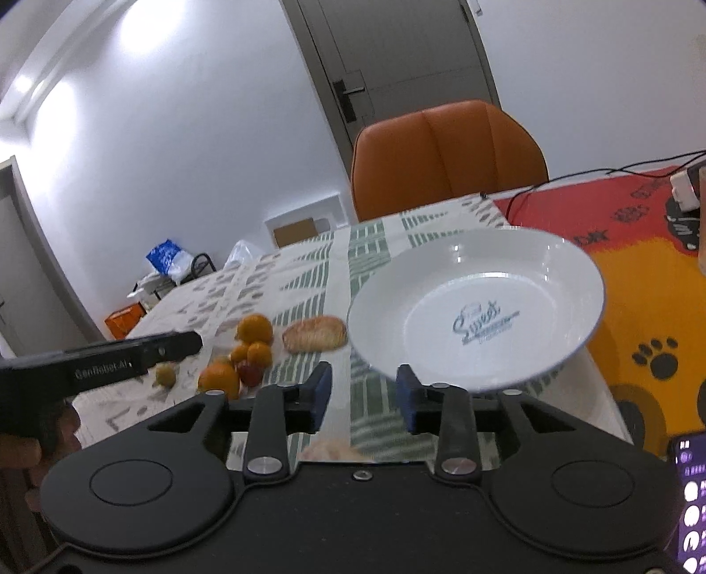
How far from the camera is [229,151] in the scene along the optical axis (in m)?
1.642

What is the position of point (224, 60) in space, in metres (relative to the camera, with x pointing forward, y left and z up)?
(1.379, 0.701, 1.215)

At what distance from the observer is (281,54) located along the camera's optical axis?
136.2cm

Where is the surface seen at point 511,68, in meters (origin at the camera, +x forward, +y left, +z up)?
(1.090, -0.683, 0.956)

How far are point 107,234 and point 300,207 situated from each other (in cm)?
154.7

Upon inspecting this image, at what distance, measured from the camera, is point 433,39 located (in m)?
1.268

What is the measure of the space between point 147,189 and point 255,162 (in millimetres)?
797

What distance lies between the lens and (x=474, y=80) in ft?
4.444

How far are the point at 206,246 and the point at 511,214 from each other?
1.908 metres

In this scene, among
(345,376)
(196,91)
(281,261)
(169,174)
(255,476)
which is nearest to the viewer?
(255,476)

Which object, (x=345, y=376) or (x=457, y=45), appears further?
(x=457, y=45)

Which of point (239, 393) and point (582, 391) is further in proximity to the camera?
point (239, 393)

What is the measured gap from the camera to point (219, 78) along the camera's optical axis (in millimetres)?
1430

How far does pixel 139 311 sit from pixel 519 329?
2.519 m

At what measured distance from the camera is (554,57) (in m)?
0.739

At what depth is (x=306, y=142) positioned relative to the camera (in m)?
1.602

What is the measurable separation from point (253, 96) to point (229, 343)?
158.9cm

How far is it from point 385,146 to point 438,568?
784 millimetres

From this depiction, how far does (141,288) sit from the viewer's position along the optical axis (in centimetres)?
186.6

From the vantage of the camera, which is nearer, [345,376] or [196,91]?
[345,376]

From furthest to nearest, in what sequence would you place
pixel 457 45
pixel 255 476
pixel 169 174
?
pixel 169 174
pixel 457 45
pixel 255 476

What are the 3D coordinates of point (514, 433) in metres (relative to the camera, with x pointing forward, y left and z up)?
(0.065, -0.038, -0.034)

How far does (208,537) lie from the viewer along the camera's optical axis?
0.119 ft
